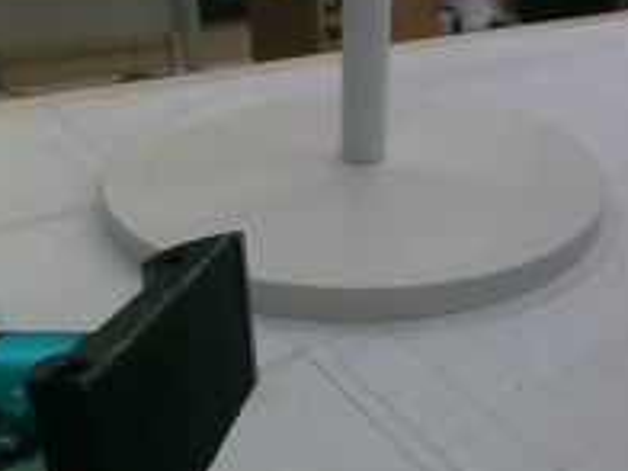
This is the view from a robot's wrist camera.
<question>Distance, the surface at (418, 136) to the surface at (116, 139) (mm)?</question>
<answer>147</answer>
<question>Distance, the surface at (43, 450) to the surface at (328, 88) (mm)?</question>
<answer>342</answer>
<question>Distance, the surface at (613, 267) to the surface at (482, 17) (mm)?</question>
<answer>2533</answer>
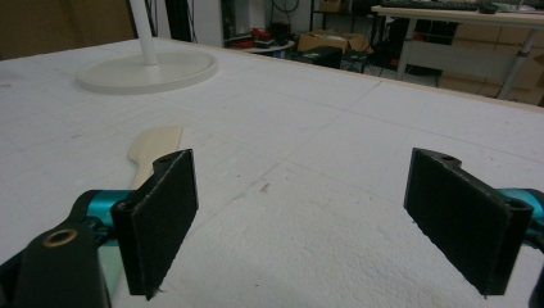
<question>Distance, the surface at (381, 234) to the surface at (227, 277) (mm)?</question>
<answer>93</answer>
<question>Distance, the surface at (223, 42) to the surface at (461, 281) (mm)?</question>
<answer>2634</answer>
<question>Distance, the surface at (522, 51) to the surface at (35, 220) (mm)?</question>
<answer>1979</answer>
